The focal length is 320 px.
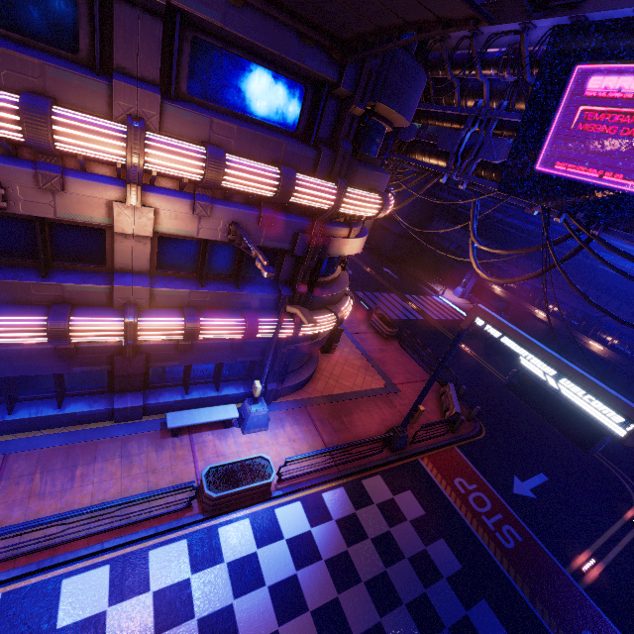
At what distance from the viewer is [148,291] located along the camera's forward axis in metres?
9.03

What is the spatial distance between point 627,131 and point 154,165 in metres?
11.4

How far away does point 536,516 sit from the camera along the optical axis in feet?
43.8

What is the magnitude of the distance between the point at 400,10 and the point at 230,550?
13162mm

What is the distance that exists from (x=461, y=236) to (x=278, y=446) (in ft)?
113

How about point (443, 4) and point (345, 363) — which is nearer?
point (443, 4)

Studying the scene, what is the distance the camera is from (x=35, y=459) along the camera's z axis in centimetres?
938

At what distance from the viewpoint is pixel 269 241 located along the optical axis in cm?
995

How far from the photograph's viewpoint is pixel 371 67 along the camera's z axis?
321 inches

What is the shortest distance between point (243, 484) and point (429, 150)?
50.7 ft

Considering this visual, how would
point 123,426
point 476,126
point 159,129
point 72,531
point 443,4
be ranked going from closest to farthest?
point 443,4, point 159,129, point 72,531, point 123,426, point 476,126

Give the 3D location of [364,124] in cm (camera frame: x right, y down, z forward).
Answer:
(141, -577, 949)

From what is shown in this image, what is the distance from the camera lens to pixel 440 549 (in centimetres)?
1093

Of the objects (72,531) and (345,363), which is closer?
(72,531)

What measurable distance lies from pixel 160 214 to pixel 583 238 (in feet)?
109

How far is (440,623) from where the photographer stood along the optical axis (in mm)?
9078

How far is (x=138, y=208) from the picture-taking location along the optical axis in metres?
7.79

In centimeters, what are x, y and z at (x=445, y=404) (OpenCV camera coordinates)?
(701, 479, 1731)

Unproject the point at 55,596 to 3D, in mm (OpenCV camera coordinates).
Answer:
(-5996, 6428, 7281)

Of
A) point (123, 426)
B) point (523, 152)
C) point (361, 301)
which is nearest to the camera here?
point (523, 152)

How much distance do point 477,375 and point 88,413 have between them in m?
22.3

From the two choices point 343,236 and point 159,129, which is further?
point 343,236

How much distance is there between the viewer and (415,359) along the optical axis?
21141mm
